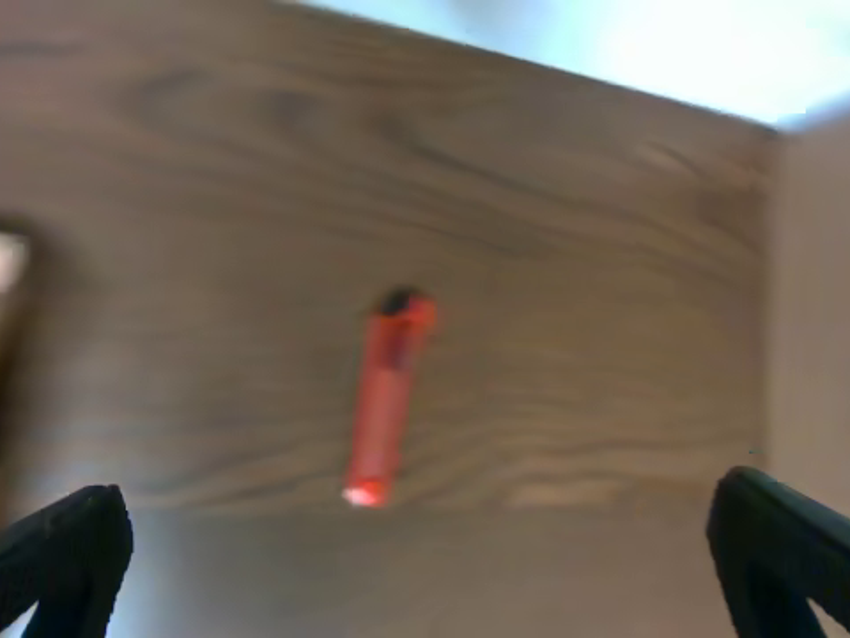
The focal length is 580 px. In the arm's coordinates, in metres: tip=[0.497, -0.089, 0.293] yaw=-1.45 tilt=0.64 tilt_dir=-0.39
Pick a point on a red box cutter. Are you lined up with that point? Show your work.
Red box cutter: pixel (402, 319)
Spot straight below the gripper: (247, 421)
Offset right in the picture ≈ 0.105 m
Offset up in the picture ≈ 0.072 m
Picture right, in the arm's axes = (cos(yaw), sin(yaw)) = (cos(-1.45), sin(-1.45)) = (0.121, -0.993)
Picture up, in the arm's axes = (-sin(yaw), cos(yaw)) = (0.993, 0.121)
Move = offset right × picture right + offset up × picture up = 0.105 × (0.121, -0.993) + 0.072 × (0.993, 0.121) = (0.084, -0.096) m
Target = tip + move = (0.497, -0.089) + (0.084, -0.096) = (0.581, -0.185) m
Length of the move = √(0.084² + (-0.096)²) = 0.128 m
Lined up (within 0.02 m)? 0.128 ≥ 0.02, so no
